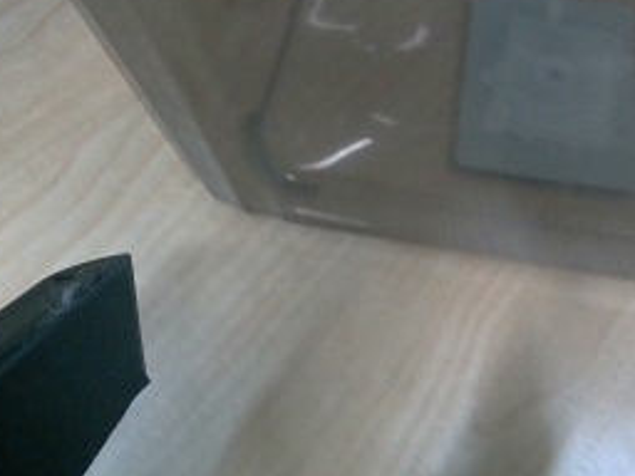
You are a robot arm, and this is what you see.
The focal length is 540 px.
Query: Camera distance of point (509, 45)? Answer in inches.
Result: That's 6.7 inches.
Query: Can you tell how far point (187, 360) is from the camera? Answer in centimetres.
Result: It's about 13.0 centimetres away.
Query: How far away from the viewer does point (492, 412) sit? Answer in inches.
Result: It's roughly 4.7 inches from the lens.
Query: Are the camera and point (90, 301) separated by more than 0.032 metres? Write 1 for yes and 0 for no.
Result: 1
